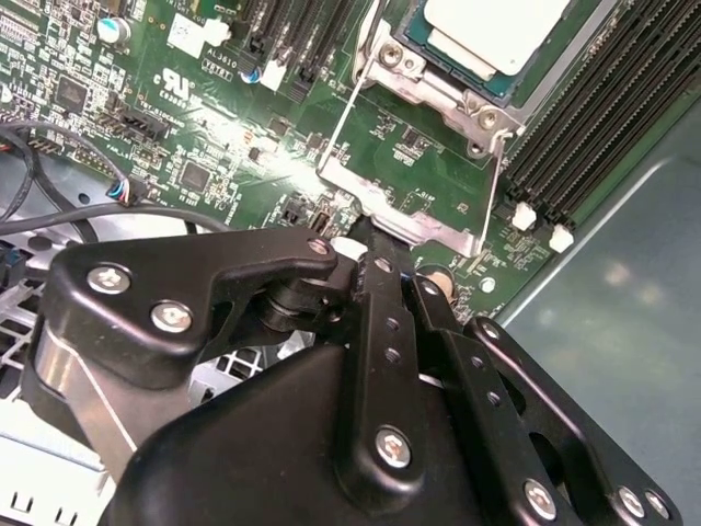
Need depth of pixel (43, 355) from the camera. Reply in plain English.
The depth of pixel (43, 355) is 7.0 cm.
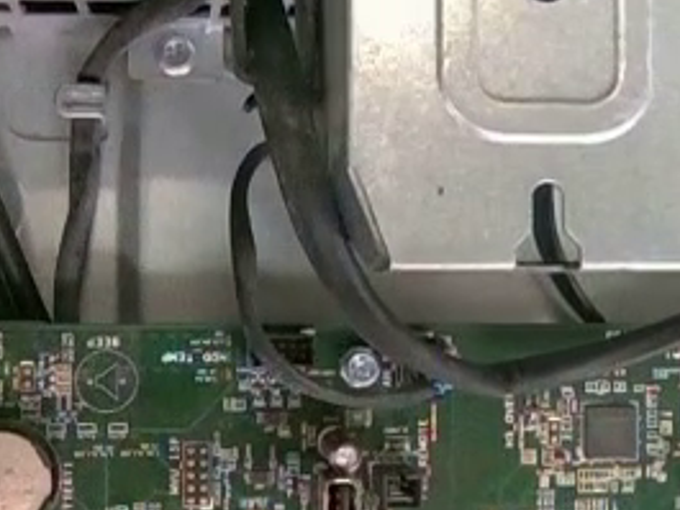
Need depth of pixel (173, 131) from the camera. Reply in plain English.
The depth of pixel (173, 131) is 21.6 cm.
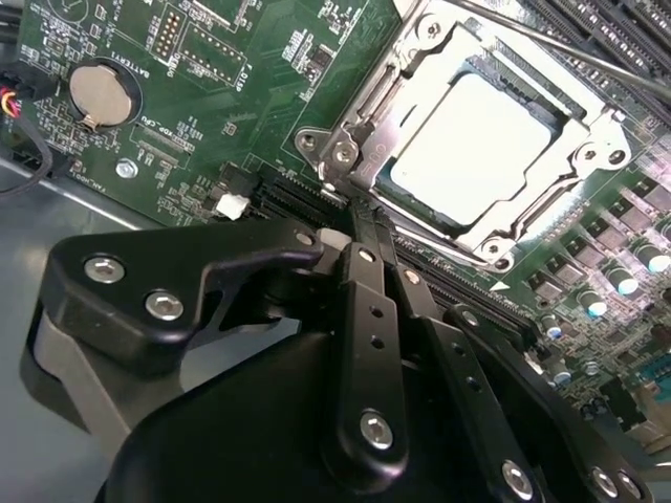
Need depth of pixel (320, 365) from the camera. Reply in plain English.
The depth of pixel (320, 365) is 8.0 cm.
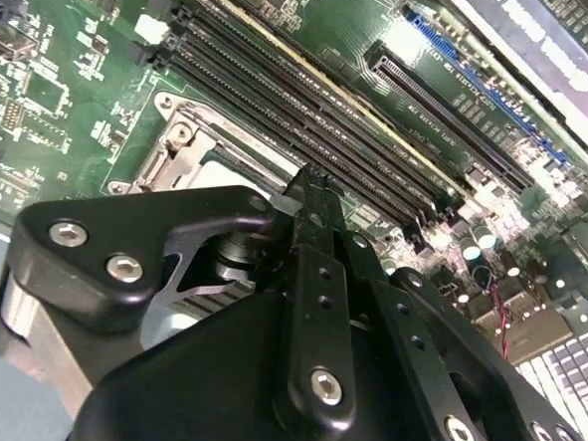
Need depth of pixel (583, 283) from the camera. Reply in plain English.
The depth of pixel (583, 283) is 18.9 cm.
